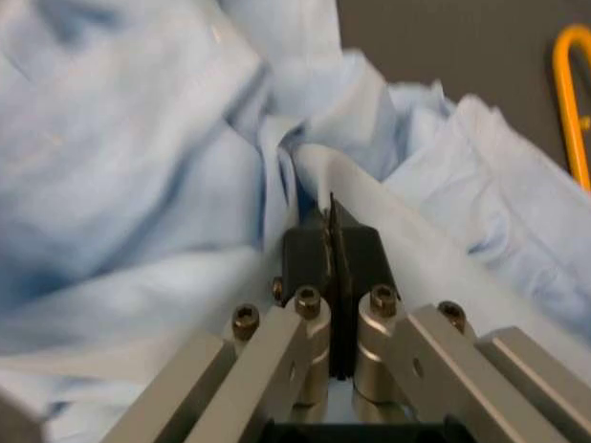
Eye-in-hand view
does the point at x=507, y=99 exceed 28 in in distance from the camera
No
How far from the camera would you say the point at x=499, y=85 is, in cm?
29.2
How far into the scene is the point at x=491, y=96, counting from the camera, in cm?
28.7
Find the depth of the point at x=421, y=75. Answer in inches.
10.9
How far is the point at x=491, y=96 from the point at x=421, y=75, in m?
0.072
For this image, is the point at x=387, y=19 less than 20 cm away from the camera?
No
